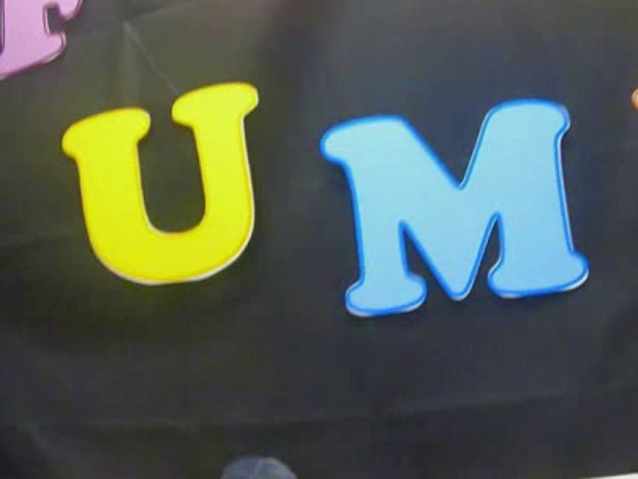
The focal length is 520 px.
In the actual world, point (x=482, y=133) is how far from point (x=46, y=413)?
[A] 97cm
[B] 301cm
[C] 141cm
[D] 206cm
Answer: [A]
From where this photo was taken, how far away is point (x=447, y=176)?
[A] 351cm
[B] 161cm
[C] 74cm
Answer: [C]
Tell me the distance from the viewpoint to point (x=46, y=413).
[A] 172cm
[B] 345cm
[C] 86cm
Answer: [C]
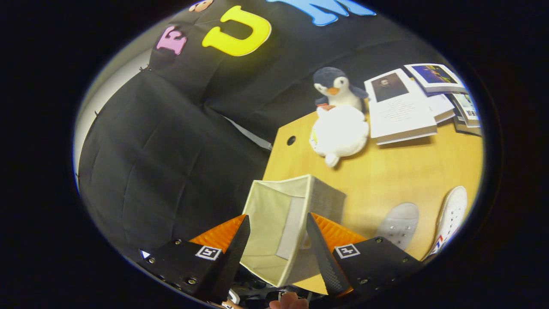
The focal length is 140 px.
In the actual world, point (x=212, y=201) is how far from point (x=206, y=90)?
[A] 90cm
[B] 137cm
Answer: [A]
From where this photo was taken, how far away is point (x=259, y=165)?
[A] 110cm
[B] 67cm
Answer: [A]
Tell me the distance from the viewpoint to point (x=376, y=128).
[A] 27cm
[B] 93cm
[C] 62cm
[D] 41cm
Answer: [A]
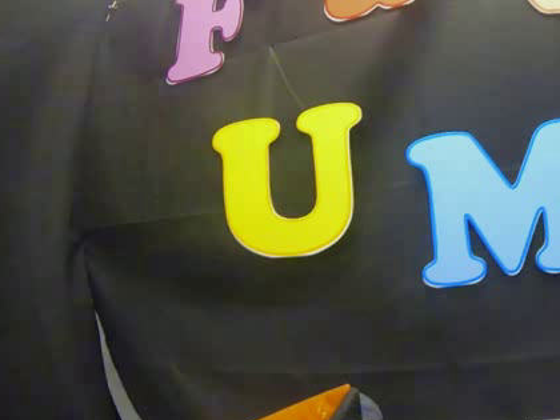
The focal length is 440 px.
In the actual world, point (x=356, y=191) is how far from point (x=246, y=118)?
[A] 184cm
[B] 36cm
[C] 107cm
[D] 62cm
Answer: [B]
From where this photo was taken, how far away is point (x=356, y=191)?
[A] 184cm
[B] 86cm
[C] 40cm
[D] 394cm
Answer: [B]
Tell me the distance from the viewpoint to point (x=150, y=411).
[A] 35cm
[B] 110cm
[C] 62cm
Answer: [B]
